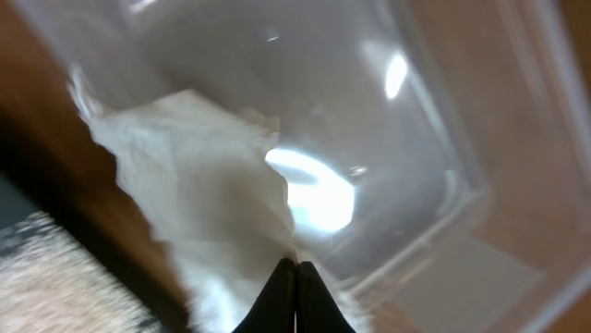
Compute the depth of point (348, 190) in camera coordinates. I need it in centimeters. 24.5
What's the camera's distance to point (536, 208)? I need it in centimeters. 29.8
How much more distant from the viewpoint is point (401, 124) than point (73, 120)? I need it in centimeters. 5.7
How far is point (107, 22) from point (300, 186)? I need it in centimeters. 16.9
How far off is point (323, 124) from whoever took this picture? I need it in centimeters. 23.2
